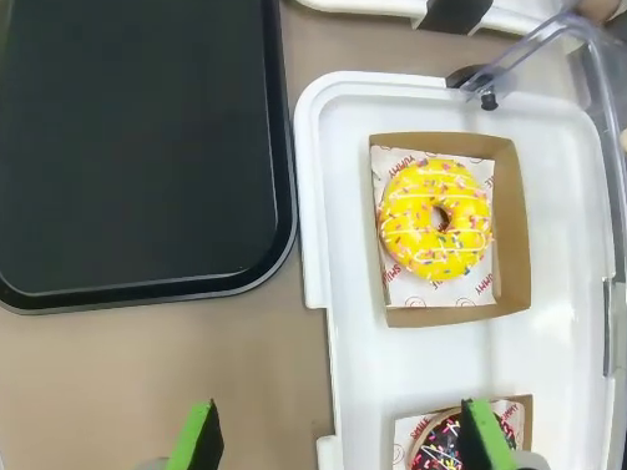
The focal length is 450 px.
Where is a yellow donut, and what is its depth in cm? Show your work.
Position in the image: (444, 252)
Edges: (434, 158), (434, 279)
Span in the image = 279 − 158 = 121 px
Physical span ≈ 9.2 cm
Depth = focal length × physical span ÷ span in the image = 450 × 9.2 ÷ 121 = 34.2 cm
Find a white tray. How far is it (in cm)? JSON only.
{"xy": [544, 352], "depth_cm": 38.0}
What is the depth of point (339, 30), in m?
0.35
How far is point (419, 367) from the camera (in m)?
0.35
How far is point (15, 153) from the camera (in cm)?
30.1
